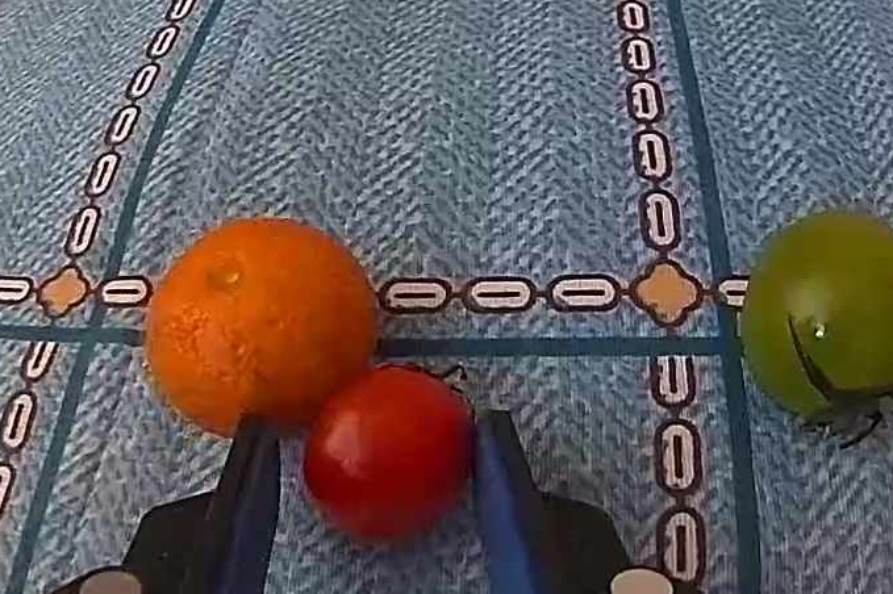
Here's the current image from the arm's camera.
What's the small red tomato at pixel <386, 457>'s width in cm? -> Around 2.4 cm.
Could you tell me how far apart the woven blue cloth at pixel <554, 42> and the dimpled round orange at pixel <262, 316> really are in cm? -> Around 10.7 cm.
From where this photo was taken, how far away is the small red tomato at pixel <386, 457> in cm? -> Around 11.2 cm.
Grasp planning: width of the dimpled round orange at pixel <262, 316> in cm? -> Around 3.8 cm.
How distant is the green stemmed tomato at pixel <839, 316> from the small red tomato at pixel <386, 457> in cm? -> Around 7.1 cm.
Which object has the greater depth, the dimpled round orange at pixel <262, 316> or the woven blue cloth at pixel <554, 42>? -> The woven blue cloth.
